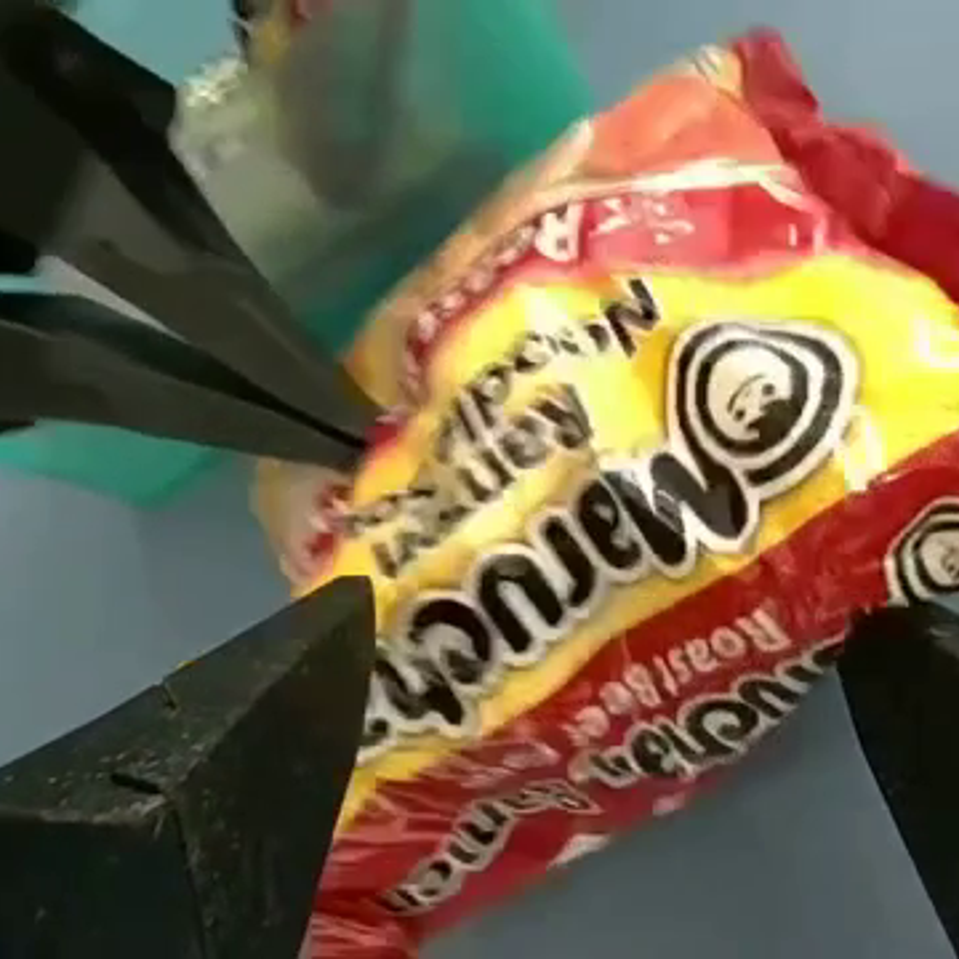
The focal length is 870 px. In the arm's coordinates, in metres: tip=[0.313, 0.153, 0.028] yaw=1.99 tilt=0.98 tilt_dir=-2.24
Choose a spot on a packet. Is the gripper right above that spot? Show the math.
Packet: at (763, 387)
Spot straight below the gripper: (622, 628)
Error right in the image ≈ 0.024 m
Error up in the image ≈ 0.023 m
Image right, in the arm's axes = (cos(yaw), sin(yaw)) = (cos(1.99), sin(1.99)) = (-0.407, 0.913)
Image up, in the arm's axes = (-sin(yaw), cos(yaw)) = (-0.913, -0.407)
Move = error right * image right + error up * image up = 0.024 * (-0.407, 0.913) + 0.023 * (-0.913, -0.407) = (-0.031, 0.013) m
New position = tip + move = (0.313, 0.153) + (-0.031, 0.013) = (0.282, 0.166) m
Length of the move = sqrt((-0.031)^2 + 0.013^2) = 0.034 m
Lined up (within 0.02 m)? 0.034 >= 0.02, so no
